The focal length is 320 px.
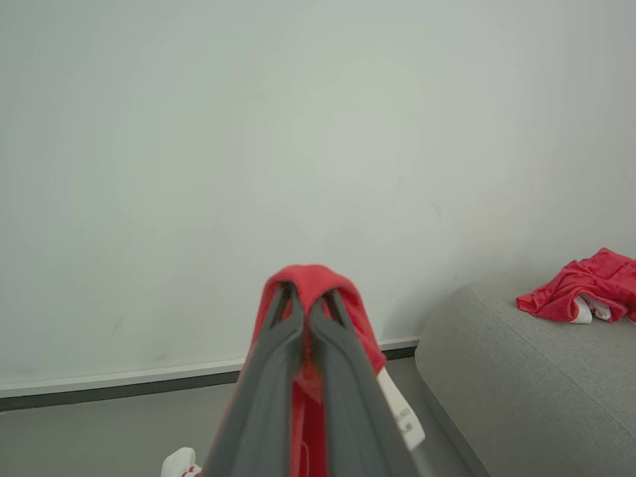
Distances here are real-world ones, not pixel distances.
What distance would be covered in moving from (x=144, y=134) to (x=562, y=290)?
0.704m

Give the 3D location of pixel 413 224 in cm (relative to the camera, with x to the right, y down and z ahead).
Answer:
(20.3, -2.9, 71.0)

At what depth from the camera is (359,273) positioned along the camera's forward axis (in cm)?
72.2

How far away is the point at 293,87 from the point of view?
512 mm

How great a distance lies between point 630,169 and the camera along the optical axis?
852 millimetres

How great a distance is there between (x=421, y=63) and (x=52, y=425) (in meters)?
0.963

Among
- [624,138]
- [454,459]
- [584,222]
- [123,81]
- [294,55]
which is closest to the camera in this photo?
[123,81]

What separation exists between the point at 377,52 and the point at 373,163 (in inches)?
7.12

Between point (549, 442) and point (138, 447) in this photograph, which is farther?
point (138, 447)

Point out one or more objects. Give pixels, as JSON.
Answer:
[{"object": "red fabric", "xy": [308, 275]}]

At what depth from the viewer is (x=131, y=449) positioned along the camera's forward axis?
56.9 centimetres

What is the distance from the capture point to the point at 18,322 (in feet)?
1.715

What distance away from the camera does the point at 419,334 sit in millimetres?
889

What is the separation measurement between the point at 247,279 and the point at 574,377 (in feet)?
1.804

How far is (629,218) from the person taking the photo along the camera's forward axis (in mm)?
948

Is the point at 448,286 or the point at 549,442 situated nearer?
the point at 549,442

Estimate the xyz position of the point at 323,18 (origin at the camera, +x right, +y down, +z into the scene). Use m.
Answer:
(0.008, -0.323, 0.483)

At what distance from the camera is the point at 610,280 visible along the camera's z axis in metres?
0.528
